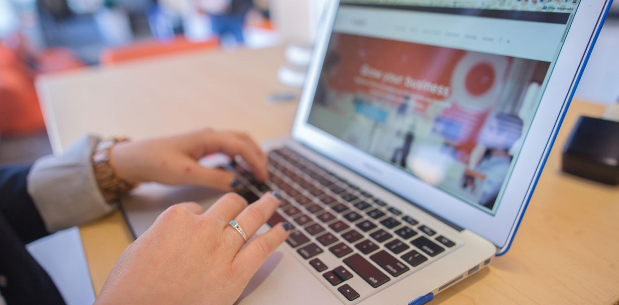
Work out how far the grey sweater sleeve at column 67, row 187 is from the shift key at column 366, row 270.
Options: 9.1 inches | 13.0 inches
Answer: 13.0 inches
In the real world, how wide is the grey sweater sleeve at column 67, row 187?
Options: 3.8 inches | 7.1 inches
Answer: 3.8 inches
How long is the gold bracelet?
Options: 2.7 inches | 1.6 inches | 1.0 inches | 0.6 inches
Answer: 2.7 inches
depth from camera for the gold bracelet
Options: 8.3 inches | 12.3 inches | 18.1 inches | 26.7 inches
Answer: 18.1 inches
